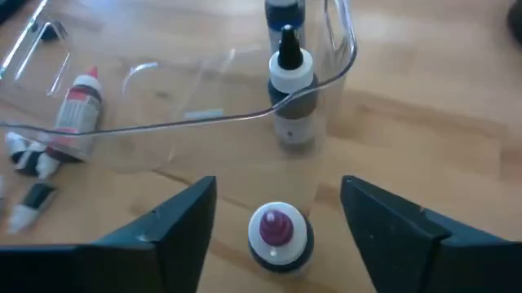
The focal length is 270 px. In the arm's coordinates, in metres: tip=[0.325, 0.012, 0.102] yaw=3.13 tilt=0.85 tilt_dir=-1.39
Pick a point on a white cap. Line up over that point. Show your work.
White cap: pixel (22, 218)
Spot straight below the gripper: (290, 201)
Offset right in the picture ≈ -0.267 m
Offset up in the picture ≈ 0.019 m (measured parallel to the ground, though from here the point appears below the landing spot)
Picture right, in the arm's axes = (cos(yaw), sin(yaw)) = (cos(3.13), sin(3.13)) = (-1.000, 0.012)
Picture up, in the arm's axes = (-sin(yaw), cos(yaw)) = (-0.012, -1.000)
Move = offset right × picture right + offset up × picture up = -0.267 × (-1.000, 0.012) + 0.019 × (-0.012, -1.000) = (0.267, -0.022) m
New position = tip + move = (0.325, 0.012) + (0.267, -0.022) = (0.592, -0.010) m
Distance to move = √(0.267² + (-0.022)²) = 0.268 m
Lined up before the move (within 0.02 m)? 0.268 ≥ 0.02, so no
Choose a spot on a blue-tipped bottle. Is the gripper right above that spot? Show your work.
Blue-tipped bottle: pixel (278, 15)
Spot straight below the gripper: (290, 201)
Offset right in the picture ≈ -0.004 m
Offset up in the picture ≈ 0.163 m
Picture right, in the arm's axes = (cos(yaw), sin(yaw)) = (cos(3.13), sin(3.13)) = (-1.000, 0.012)
Picture up, in the arm's axes = (-sin(yaw), cos(yaw)) = (-0.012, -1.000)
Move = offset right × picture right + offset up × picture up = -0.004 × (-1.000, 0.012) + 0.163 × (-0.012, -1.000) = (0.002, -0.163) m
New position = tip + move = (0.325, 0.012) + (0.002, -0.163) = (0.327, -0.151) m
Distance to move = √(0.002² + (-0.163)²) = 0.163 m
Lined up (within 0.02 m)? 0.163 ≥ 0.02, so no
